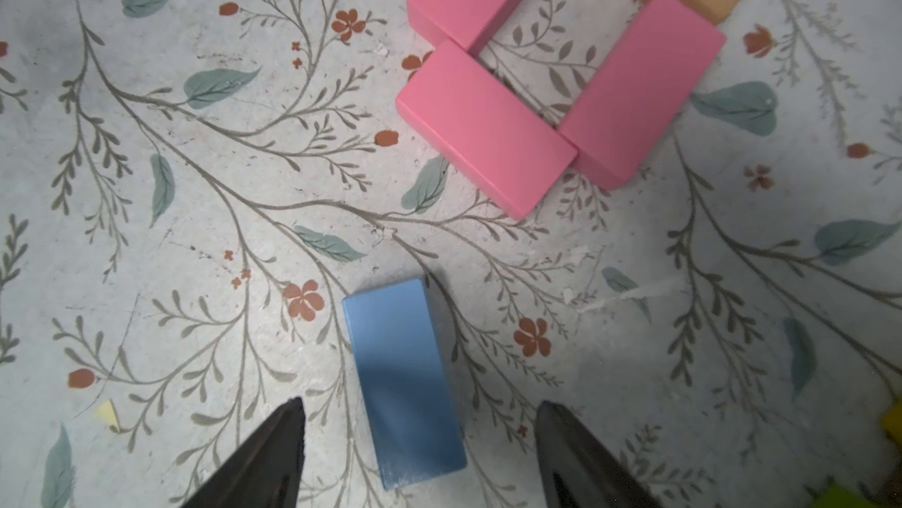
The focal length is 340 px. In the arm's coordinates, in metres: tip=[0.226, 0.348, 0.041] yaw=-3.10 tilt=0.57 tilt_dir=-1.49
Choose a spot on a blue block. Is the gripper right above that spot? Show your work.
Blue block: at (405, 383)
Going straight down, the gripper lands at: (427, 402)
Offset right in the picture: about -0.007 m
Offset up in the picture: about 0.006 m
Picture right, in the arm's axes = (cos(yaw), sin(yaw)) = (cos(-3.10), sin(-3.10)) = (-0.999, -0.042)
Picture up, in the arm's axes = (-sin(yaw), cos(yaw)) = (0.042, -0.999)
Move = offset right * picture right + offset up * picture up = -0.007 * (-0.999, -0.042) + 0.006 * (0.042, -0.999) = (0.007, -0.006) m
Target = tip + move = (0.226, 0.348) + (0.007, -0.006) = (0.233, 0.342) m
Distance to move = sqrt(0.007^2 + (-0.006)^2) = 0.009 m
Lined up (within 0.02 m)? 0.009 < 0.02, so yes
